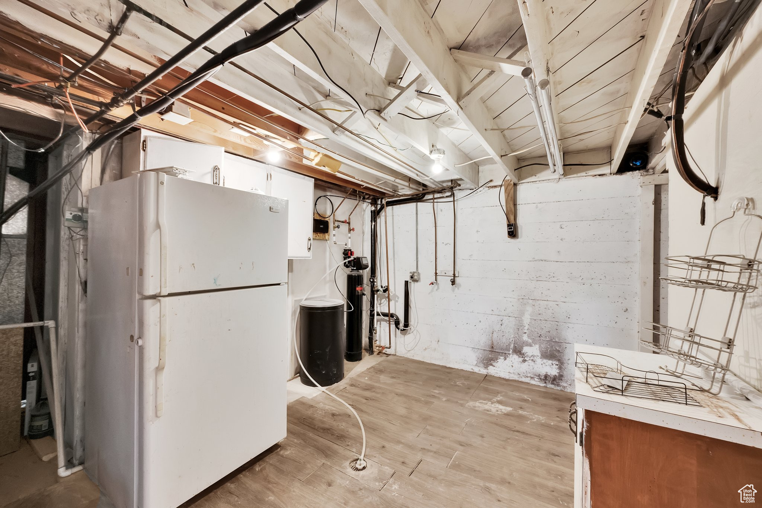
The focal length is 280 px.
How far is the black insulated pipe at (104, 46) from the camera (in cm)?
102.0
